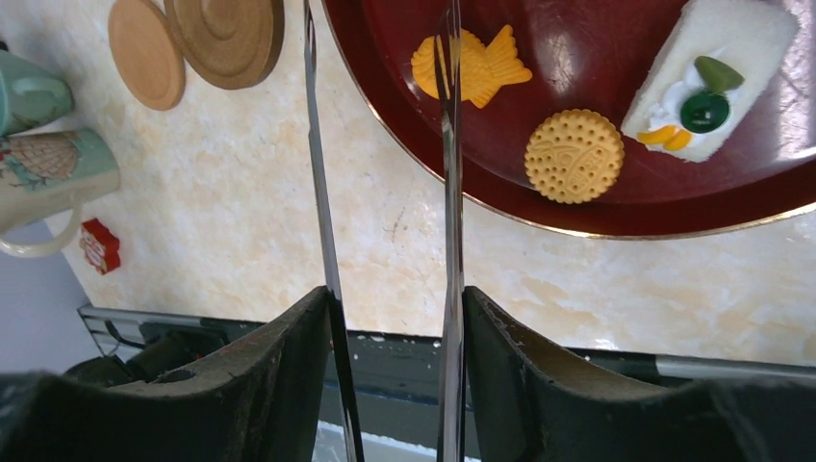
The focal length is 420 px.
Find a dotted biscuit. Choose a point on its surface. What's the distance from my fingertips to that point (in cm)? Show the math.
Where the fingertips would meet: at (397, 291), depth ≈ 14.9 cm
Dotted biscuit: at (573, 156), depth ≈ 21.1 cm
Ahead = object depth − fingertip depth = 21.1 − 14.9 = 6.2 cm
Right of the fingertips ≈ 8.8 cm
Down from the fingertips ≈ -6.0 cm
Total distance = √(ahead² + right² + down²) = √(6.2² + 8.8² + (-6.0)²) = 12.3 cm
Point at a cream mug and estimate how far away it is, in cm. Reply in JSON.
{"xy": [58, 166], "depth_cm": 40.7}
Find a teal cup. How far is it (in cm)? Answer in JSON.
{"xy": [35, 93], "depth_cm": 39.4}
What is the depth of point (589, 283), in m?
0.25
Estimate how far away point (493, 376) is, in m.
0.10
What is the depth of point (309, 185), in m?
0.33
